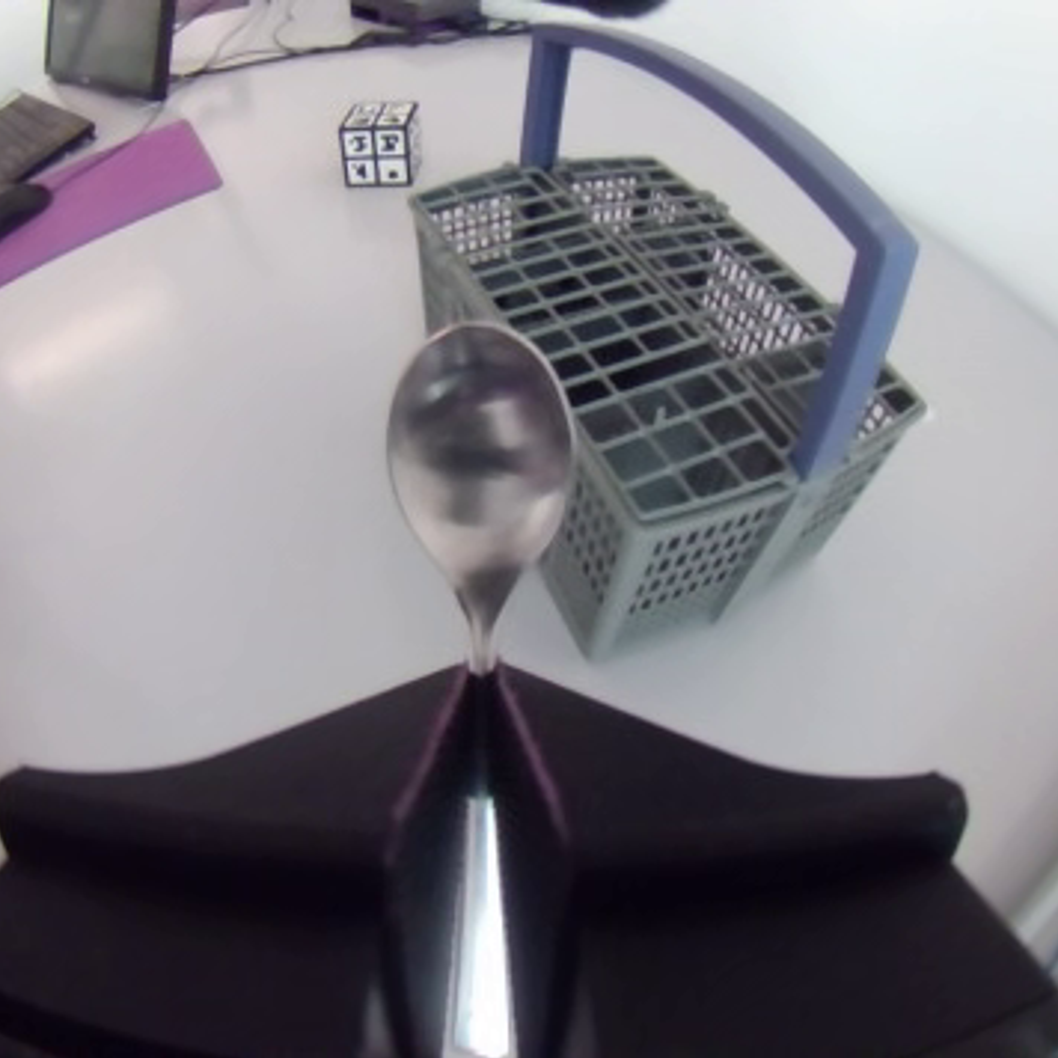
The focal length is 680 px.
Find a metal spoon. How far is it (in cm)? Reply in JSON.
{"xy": [479, 444], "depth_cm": 9.0}
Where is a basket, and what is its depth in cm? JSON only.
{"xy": [581, 251], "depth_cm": 28.7}
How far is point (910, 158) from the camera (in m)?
0.529
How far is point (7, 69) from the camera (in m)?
1.000
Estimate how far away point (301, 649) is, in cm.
30.4
